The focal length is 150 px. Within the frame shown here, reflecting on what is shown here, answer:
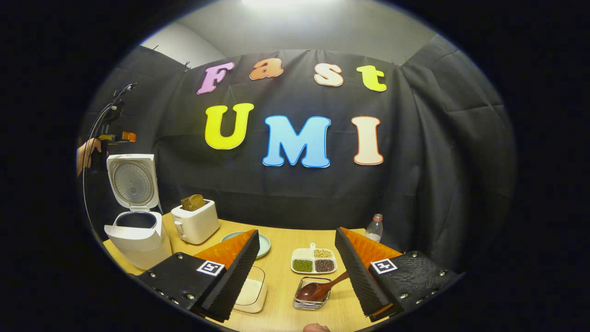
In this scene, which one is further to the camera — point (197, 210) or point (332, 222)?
point (332, 222)

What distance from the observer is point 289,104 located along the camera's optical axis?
721mm

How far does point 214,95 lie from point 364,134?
95.4 centimetres

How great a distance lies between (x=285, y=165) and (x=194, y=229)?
0.535 meters

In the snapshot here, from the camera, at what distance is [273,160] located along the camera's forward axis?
2.412 ft

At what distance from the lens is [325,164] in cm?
71.2

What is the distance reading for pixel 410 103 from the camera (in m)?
0.633

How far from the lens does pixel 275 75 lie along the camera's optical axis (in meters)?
0.725

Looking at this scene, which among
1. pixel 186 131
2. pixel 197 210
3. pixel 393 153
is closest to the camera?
pixel 197 210

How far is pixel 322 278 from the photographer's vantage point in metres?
0.327

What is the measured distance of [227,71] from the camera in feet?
2.423

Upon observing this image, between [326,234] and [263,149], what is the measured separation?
0.570 metres

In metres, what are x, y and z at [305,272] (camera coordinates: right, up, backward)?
(0.033, -0.373, -0.357)

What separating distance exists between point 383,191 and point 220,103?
1.113 meters

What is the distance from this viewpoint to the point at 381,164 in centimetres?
68.3

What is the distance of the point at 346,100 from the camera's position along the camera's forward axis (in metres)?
0.692

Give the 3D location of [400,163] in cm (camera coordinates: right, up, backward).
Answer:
(56.1, 3.4, -64.4)

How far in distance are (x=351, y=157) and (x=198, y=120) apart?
947 millimetres

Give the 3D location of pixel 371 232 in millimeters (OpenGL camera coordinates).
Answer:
(244, -232, -385)

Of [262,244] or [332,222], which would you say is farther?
[332,222]

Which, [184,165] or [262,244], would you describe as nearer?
[262,244]

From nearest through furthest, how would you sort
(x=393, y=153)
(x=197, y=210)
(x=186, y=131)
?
(x=197, y=210) → (x=393, y=153) → (x=186, y=131)

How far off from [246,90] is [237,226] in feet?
2.859
